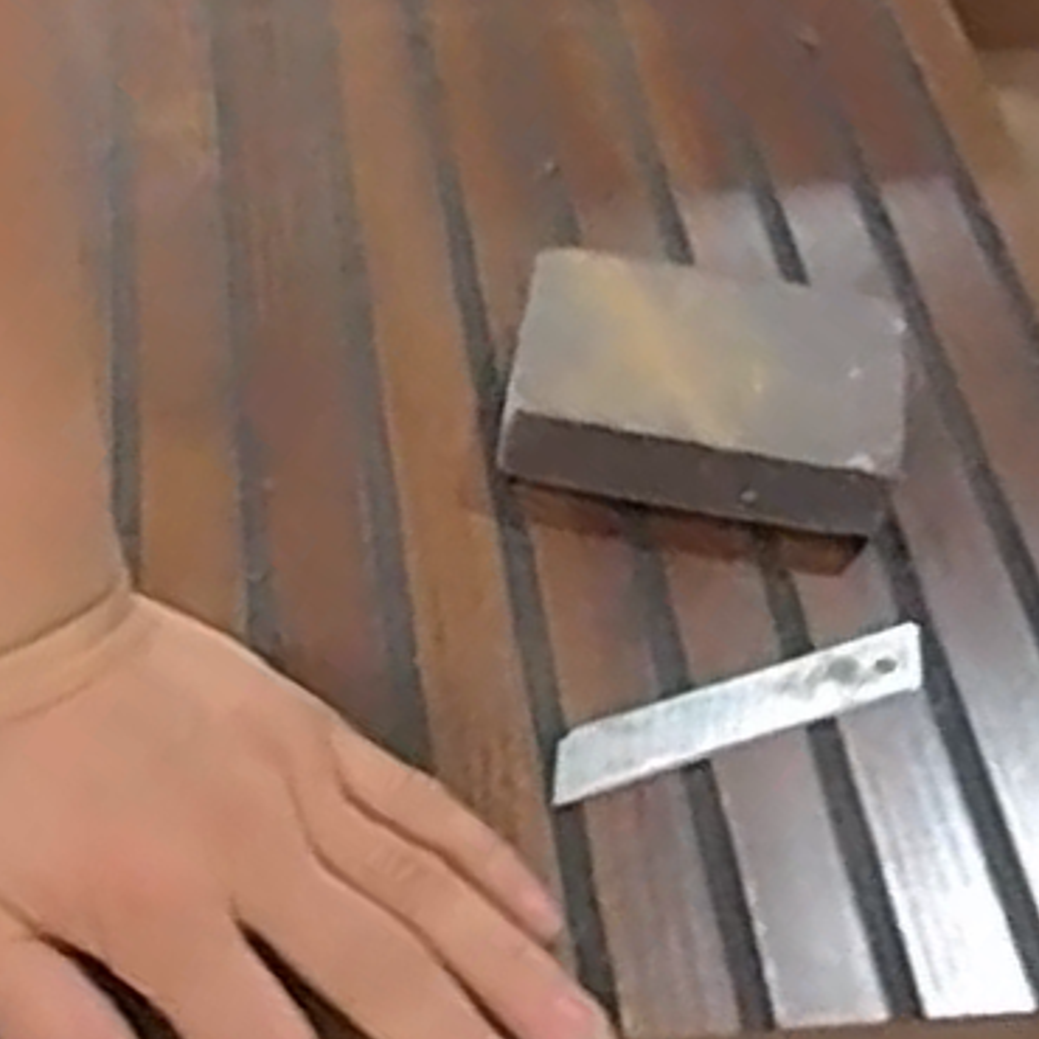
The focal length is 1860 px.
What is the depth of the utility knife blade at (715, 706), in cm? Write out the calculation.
Opposite edges: (551, 773), (923, 648)
Physical size: about 9.2 cm
Size in the image = sqrt((923 - 551)^2 + (773 - 648)^2) = 392 px
Depth = focal length * physical size / size in the image = 1860 * 9.2 / 392 = 43.7 cm
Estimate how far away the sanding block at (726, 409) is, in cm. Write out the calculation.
Opposite edges: (511, 362), (905, 427)
Physical size: about 10.5 cm
Size in the image = sqrt((905 - 511)^2 + (427 - 362)^2) = 399 px
Depth = focal length * physical size / size in the image = 1860 * 10.5 / 399 = 48.9 cm
